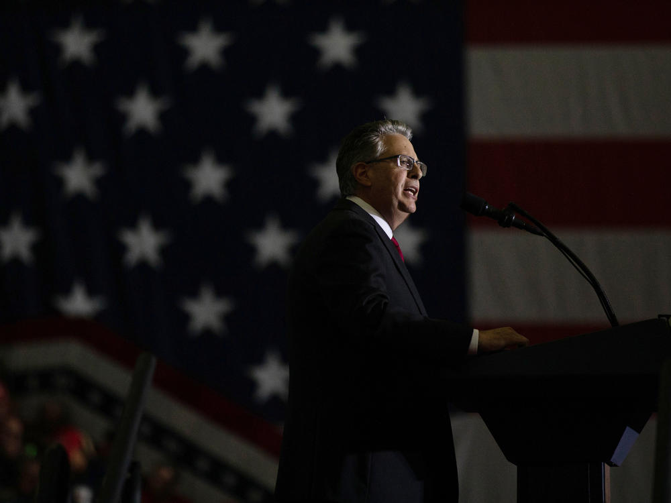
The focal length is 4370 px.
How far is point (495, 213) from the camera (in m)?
9.85
